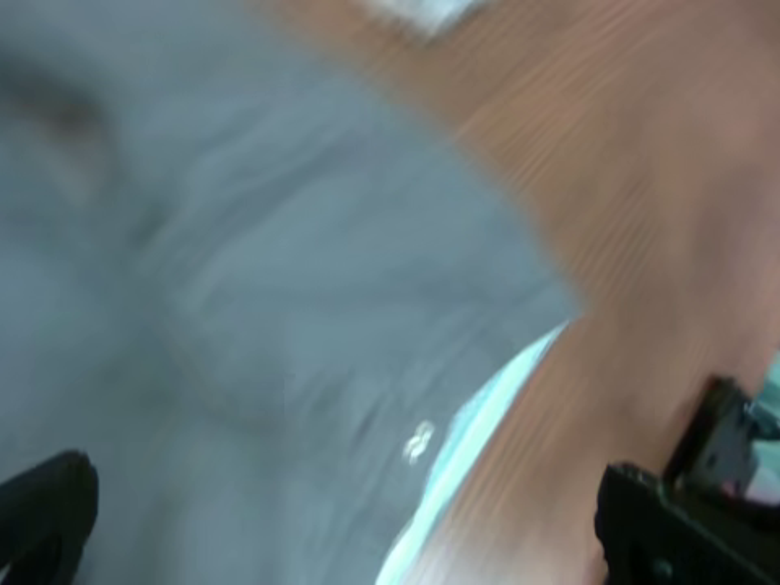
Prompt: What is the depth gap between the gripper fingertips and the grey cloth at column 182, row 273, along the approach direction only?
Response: 25.5 centimeters

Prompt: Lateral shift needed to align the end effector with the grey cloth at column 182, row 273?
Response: 11.3 centimeters left

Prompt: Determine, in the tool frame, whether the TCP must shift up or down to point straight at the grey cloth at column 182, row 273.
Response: down

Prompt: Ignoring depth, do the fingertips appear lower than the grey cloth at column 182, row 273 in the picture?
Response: yes

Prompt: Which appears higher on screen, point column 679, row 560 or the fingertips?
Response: the fingertips

